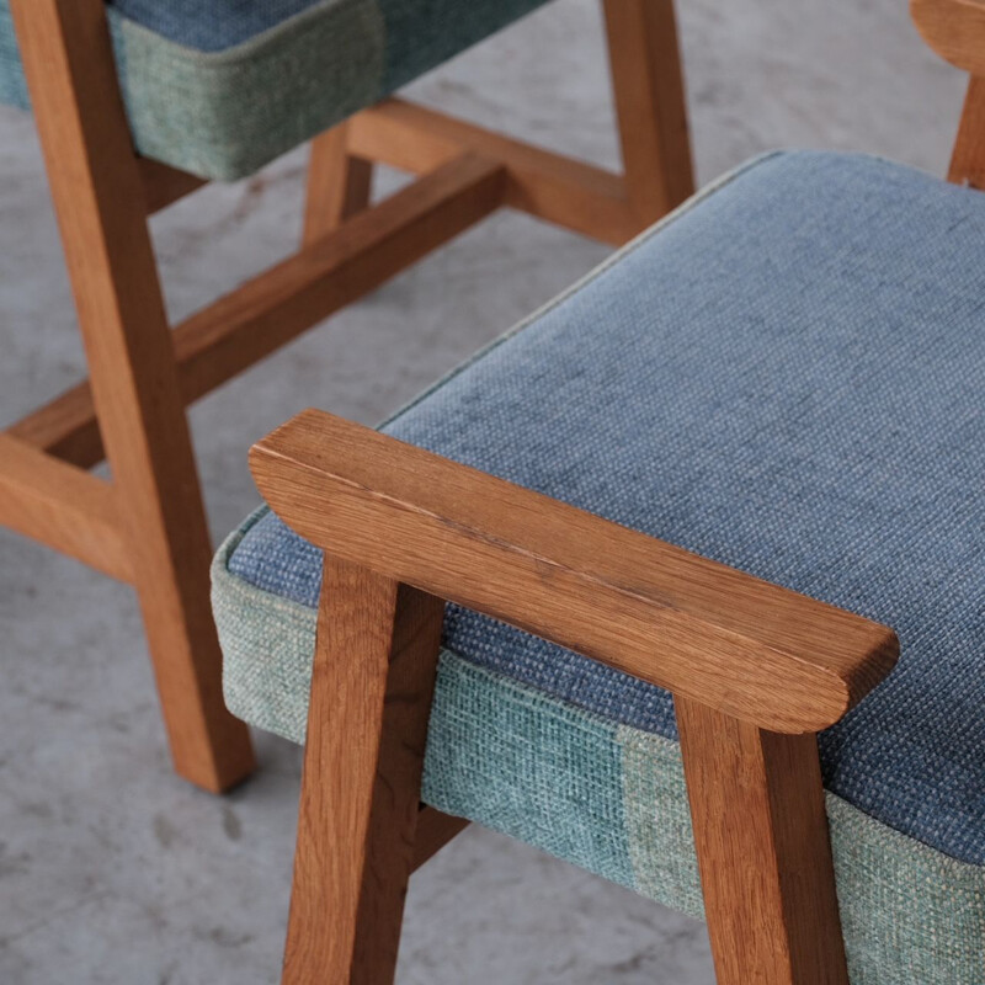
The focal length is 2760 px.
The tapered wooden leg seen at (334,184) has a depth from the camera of 6.7 ft.
